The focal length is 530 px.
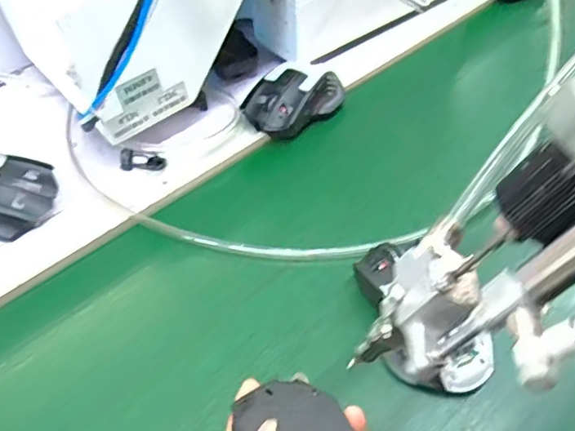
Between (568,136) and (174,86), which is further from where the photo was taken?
(174,86)

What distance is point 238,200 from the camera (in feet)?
2.123

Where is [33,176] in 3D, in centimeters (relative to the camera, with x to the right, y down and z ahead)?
(-21.5, -3.3, 45.6)

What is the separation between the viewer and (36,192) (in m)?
0.445

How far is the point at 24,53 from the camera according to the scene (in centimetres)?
58.1

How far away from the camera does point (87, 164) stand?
49.4cm

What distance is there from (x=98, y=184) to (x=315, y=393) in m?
0.289

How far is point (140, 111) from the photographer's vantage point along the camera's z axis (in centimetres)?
47.4

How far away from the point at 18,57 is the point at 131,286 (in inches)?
12.44

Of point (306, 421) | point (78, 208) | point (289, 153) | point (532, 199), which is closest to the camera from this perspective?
point (532, 199)

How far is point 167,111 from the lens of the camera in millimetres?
494

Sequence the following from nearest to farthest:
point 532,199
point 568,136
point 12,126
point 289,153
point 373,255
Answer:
point 568,136 → point 532,199 → point 373,255 → point 12,126 → point 289,153

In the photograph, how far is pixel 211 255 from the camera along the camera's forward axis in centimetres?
43.7

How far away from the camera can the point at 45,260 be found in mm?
427

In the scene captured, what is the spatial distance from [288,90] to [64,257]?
24.6cm

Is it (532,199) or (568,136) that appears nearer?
(568,136)

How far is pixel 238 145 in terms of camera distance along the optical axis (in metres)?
0.507

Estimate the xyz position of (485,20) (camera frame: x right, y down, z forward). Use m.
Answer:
(0.245, -0.241, 0.654)

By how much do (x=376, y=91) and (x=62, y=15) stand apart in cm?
36.9

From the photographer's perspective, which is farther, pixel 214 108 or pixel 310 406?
pixel 214 108

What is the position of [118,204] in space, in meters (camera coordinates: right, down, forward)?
(-0.143, -0.009, 0.454)

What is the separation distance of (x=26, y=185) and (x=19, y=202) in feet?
0.053

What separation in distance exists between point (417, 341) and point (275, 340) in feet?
0.663
